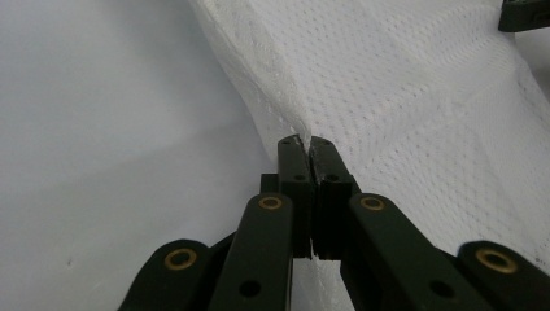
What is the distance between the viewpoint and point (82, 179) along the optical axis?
0.336 ft

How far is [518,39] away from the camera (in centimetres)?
27.0

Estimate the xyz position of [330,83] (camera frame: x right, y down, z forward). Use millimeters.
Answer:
(30, -40, 156)

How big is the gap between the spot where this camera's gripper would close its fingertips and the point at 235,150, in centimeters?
3.2

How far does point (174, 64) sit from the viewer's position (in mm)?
131

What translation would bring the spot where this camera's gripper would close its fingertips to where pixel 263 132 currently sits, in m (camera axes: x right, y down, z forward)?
(-0.015, -0.012, 0.009)

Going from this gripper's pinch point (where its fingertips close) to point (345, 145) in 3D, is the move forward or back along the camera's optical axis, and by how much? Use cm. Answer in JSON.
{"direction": "forward", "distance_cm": 2.5}

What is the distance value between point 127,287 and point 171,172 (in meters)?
0.043

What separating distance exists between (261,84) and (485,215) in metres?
0.166

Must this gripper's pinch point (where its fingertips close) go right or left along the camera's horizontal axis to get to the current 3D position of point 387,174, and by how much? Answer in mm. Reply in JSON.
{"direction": "right", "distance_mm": 51}

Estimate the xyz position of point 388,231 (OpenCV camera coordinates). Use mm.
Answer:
(25, 17, 62)

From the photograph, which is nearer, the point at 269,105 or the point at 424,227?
the point at 269,105

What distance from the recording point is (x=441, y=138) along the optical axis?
18.1 cm

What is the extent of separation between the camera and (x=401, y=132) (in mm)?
168

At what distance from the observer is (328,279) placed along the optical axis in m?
0.102

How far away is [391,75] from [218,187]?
129 mm

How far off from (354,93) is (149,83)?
10.7 centimetres

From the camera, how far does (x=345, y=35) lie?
17.5cm

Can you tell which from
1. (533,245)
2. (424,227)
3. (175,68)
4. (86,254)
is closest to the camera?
(86,254)

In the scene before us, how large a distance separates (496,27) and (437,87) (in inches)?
4.39

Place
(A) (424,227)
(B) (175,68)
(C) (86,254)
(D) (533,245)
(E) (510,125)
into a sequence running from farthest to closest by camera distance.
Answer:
(E) (510,125) → (D) (533,245) → (A) (424,227) → (B) (175,68) → (C) (86,254)

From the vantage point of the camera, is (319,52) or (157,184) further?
(319,52)

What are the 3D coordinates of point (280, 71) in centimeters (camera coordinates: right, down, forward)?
(0.3, -3.7, 12.5)

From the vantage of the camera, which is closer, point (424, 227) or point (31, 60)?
point (31, 60)

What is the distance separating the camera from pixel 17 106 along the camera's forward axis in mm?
103

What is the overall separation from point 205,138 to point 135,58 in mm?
47

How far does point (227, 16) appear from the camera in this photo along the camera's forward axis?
0.119 metres
